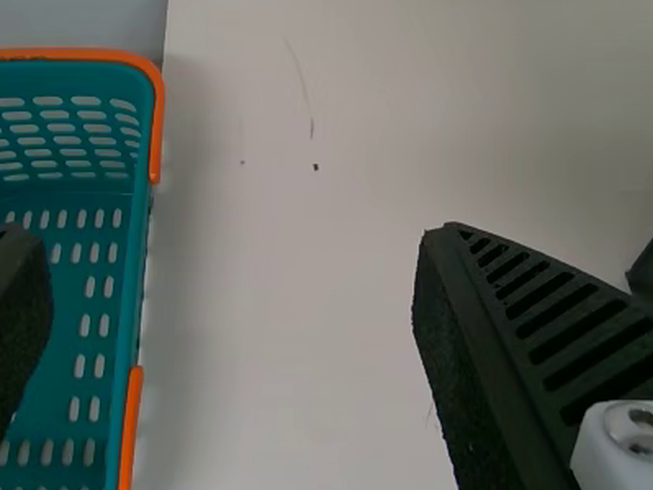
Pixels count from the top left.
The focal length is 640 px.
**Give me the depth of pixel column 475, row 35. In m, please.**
0.56 m.

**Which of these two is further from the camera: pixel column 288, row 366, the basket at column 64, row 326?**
The basket at column 64, row 326.

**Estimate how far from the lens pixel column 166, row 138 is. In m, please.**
0.51 m.

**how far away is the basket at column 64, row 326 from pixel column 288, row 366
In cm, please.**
24 cm.

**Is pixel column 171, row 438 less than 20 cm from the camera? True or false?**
False.

